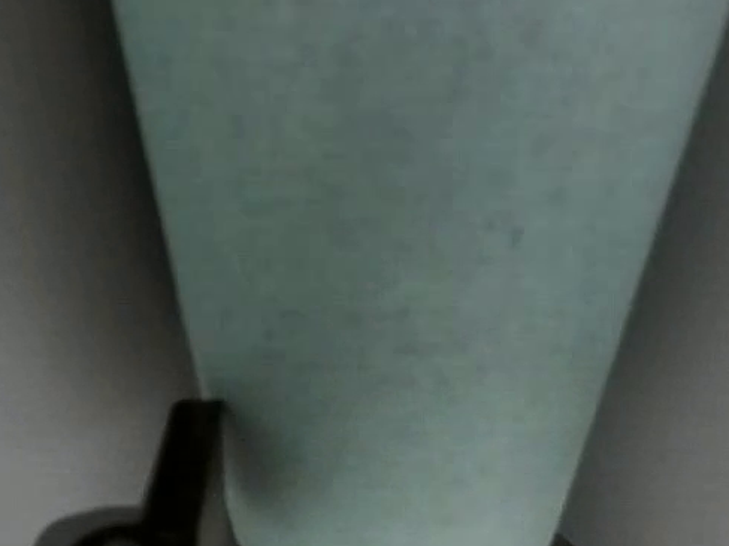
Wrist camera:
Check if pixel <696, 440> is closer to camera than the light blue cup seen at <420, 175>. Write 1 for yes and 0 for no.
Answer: 0
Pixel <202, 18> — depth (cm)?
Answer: 12 centimetres or so.
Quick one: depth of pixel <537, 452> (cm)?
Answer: Somewhere near 15 centimetres.
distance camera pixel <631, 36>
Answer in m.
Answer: It's 0.12 metres away.
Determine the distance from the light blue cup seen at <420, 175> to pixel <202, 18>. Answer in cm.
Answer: The distance is about 3 centimetres.
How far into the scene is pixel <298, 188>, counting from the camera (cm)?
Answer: Depth: 12 centimetres.
